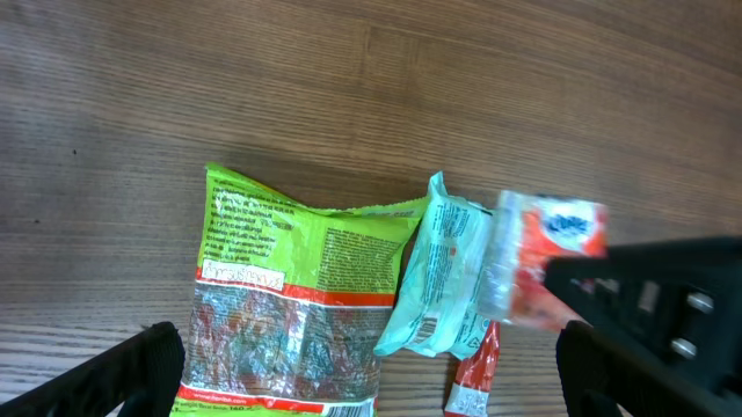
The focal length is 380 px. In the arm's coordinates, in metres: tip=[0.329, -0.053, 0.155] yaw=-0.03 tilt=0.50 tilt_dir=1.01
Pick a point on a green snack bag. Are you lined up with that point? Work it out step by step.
Green snack bag: pixel (297, 271)
Spot straight below the gripper: (310, 256)
Offset right in the picture: about -0.008 m
Offset up in the picture: about -0.009 m
Picture right, in the arm's axes = (cos(yaw), sin(yaw)) = (cos(-0.03), sin(-0.03)) = (1.000, -0.030)
Picture up, in the arm's axes = (-sin(yaw), cos(yaw)) = (0.030, 1.000)
Move = offset right * picture right + offset up * picture up = -0.008 * (1.000, -0.030) + (-0.009) * (0.030, 1.000) = (-0.008, -0.009) m
Target = tip + move = (0.329, -0.053) + (-0.008, -0.009) = (0.321, -0.062) m
Length of the move = sqrt((-0.008)^2 + (-0.009)^2) = 0.012 m
Lined up (within 0.02 m)? 0.012 < 0.02, so yes
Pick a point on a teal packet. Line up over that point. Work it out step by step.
Teal packet: pixel (436, 324)
Spot straight below the gripper: (310, 256)
Offset right in the picture: about 0.081 m
Offset up in the picture: about -0.047 m
Picture right, in the arm's axes = (cos(yaw), sin(yaw)) = (cos(-0.03), sin(-0.03)) = (1.000, -0.030)
Picture up, in the arm's axes = (-sin(yaw), cos(yaw)) = (0.030, 1.000)
Move = offset right * picture right + offset up * picture up = 0.081 * (1.000, -0.030) + (-0.047) * (0.030, 1.000) = (0.080, -0.049) m
Target = tip + move = (0.329, -0.053) + (0.080, -0.049) = (0.409, -0.102) m
Length of the move = sqrt(0.080^2 + (-0.049)^2) = 0.094 m
Lined up already (within 0.02 m)? 0.094 >= 0.02, so no
